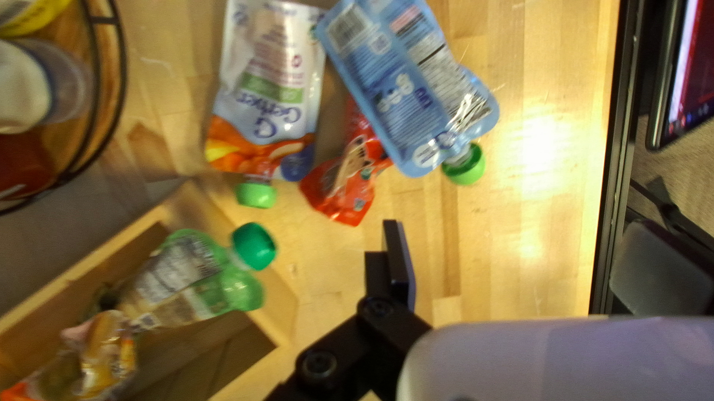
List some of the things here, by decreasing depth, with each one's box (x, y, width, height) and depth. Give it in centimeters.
- wooden box: [0, 182, 298, 219]; 33.0 cm
- computer monitor: [646, 0, 68, 150]; 30.9 cm
- red food pouch: [300, 97, 93, 129]; 27.8 cm
- blue food pouch: [316, 0, 183, 177]; 26.4 cm
- red bottle: [0, 130, 56, 70]; 24.6 cm
- round wire-rimmed wooden tray: [0, 0, 127, 216]; 22.8 cm
- white plastic bottle: [0, 38, 93, 96]; 21.5 cm

